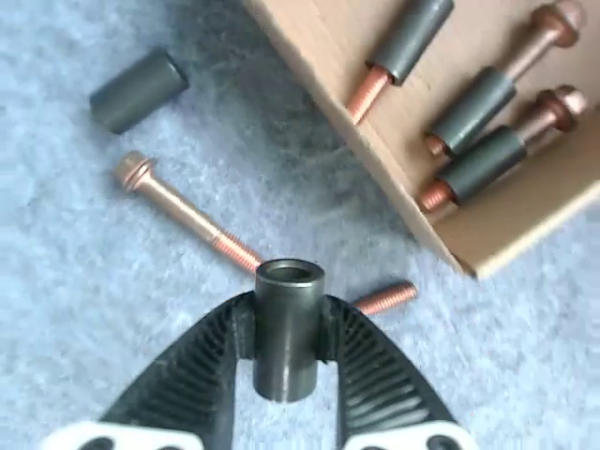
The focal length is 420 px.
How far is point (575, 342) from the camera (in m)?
0.21
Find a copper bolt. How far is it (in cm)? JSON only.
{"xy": [188, 214], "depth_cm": 17.6}
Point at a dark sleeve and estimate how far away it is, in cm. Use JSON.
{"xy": [289, 328], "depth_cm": 11.0}
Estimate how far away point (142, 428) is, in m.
0.07
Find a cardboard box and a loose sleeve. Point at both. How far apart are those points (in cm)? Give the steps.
Cardboard box: pixel (394, 179), depth ≈ 13.9 cm
Loose sleeve: pixel (139, 91), depth ≈ 15.9 cm
Offset across the image ≈ 9.8 cm
Depth offset = 15.9 - 13.9 = 2.0 cm
Straight-line distance = sqrt(offset across the image^2 + depth offset^2) = sqrt(9.8^2 + 2.0^2) = 10.0 cm
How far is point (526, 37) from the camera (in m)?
0.17
